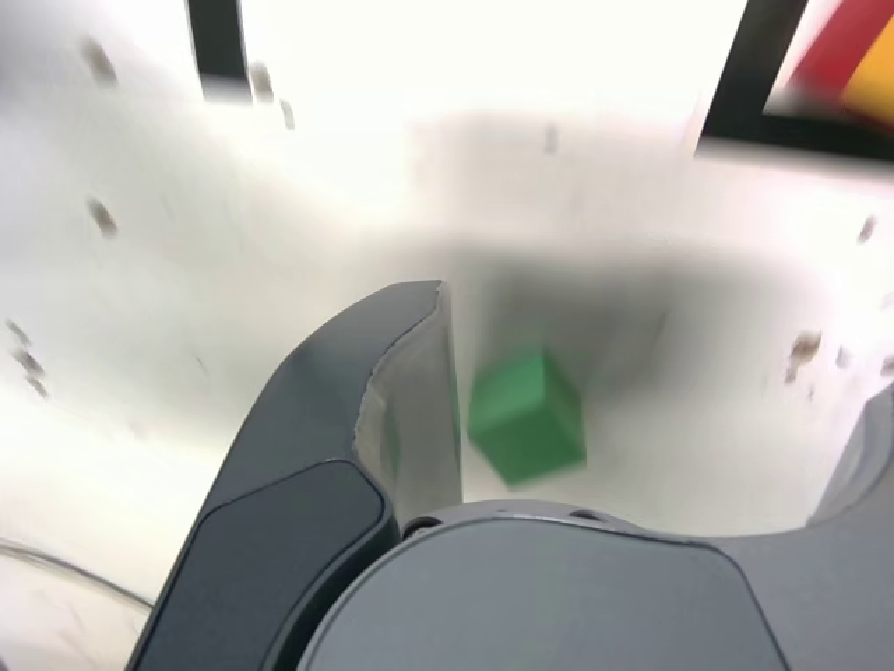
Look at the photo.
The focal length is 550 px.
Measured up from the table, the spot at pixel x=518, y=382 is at 1.6 cm.
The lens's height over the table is 21.4 cm.
